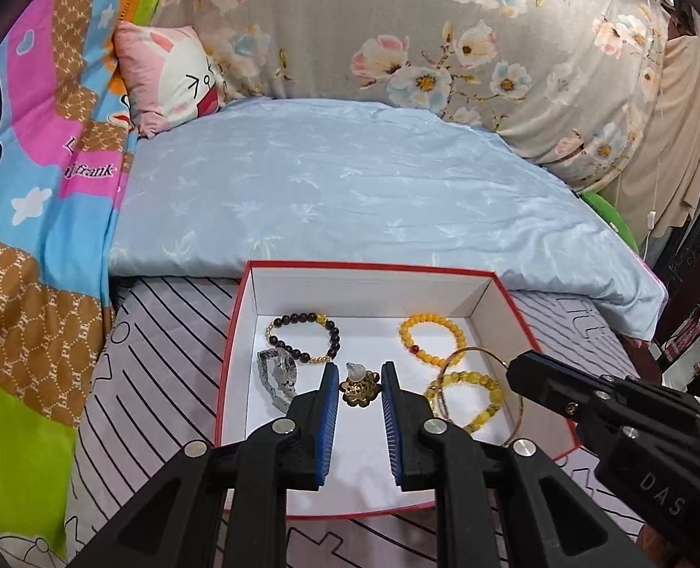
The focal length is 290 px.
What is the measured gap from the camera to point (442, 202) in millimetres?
427

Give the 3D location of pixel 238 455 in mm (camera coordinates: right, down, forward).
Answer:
(-33, 49, 70)

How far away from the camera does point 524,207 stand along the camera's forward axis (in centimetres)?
51.2

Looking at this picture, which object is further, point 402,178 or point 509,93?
point 509,93

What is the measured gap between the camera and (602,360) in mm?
274

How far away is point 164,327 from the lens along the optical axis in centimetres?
23.1

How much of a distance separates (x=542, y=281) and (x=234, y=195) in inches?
16.66

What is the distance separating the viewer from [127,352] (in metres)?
0.203

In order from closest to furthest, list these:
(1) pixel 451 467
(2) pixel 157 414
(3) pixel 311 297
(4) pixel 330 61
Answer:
(1) pixel 451 467 → (2) pixel 157 414 → (3) pixel 311 297 → (4) pixel 330 61

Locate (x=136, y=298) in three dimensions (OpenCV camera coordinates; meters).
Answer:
(-0.224, 0.013, 0.247)

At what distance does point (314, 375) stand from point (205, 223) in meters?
0.205

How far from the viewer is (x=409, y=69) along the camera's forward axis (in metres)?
0.765

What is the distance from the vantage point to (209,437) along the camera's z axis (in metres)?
0.171

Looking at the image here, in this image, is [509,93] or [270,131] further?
[509,93]

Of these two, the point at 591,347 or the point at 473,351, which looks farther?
the point at 591,347

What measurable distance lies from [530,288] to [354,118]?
69.5cm

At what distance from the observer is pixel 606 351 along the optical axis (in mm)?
287

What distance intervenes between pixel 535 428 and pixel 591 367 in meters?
0.174

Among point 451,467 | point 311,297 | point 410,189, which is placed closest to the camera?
point 451,467

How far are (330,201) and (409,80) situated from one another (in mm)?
758

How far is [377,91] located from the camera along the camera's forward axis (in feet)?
2.746

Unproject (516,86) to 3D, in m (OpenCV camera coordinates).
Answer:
(0.595, -0.730, 0.759)

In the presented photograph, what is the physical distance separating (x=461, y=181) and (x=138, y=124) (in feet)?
2.458
